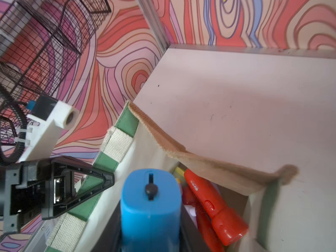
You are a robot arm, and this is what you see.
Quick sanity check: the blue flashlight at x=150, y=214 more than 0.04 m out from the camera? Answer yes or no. yes
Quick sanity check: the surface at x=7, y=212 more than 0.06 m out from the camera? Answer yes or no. yes
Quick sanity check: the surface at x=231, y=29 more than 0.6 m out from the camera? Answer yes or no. no
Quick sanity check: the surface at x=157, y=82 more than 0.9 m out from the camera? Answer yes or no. no
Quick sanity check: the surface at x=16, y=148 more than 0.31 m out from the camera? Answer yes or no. no
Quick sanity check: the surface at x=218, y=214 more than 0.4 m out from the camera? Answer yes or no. no
